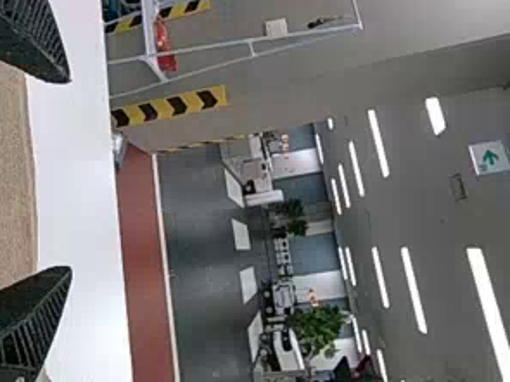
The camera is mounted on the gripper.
From the lens, the white label at (491, 161) is about 9 ft away.
